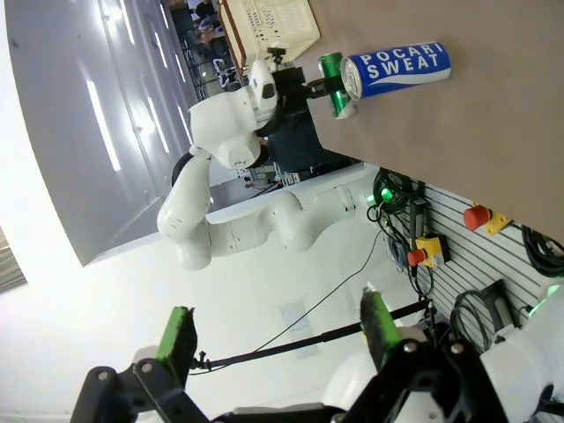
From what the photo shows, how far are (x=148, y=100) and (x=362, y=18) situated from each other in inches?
183.95

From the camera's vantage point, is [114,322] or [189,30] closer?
[114,322]

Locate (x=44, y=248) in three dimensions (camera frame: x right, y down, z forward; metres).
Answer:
(-1.756, 0.230, 1.889)

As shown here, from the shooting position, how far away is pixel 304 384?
2.489m

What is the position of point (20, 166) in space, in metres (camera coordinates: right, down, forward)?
(-1.849, -0.361, 1.692)

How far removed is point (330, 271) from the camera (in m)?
2.217

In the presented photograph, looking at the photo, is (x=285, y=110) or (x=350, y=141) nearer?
(x=285, y=110)

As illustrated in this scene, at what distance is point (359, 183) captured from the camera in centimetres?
103.2

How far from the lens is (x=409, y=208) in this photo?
0.881m

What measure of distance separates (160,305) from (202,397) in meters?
0.996

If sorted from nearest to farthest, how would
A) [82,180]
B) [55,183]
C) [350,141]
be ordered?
[350,141], [55,183], [82,180]

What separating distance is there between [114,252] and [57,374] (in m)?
1.491

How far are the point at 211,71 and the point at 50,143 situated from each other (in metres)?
5.041

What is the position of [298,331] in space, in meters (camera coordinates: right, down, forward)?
(0.129, 0.875, 2.338)

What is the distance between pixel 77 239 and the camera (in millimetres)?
2036

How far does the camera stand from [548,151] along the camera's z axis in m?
0.224

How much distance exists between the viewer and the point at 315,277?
2207 millimetres

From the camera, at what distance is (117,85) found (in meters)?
3.447

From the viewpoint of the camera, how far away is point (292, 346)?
70.2 centimetres

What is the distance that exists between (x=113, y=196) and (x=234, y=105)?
2.759m

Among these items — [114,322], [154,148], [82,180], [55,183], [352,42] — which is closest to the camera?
[352,42]

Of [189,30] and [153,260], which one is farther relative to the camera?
[189,30]

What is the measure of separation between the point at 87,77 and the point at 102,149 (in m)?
0.836
